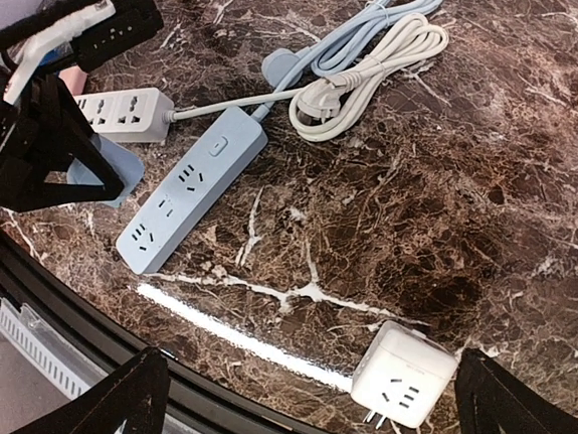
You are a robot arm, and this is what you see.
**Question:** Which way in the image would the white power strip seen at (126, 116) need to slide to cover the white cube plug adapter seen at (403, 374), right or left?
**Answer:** Right.

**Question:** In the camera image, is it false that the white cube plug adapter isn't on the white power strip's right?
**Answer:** Yes.

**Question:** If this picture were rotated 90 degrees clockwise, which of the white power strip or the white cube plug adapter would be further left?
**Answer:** The white cube plug adapter.

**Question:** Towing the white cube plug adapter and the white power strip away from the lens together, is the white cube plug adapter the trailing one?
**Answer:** Yes.

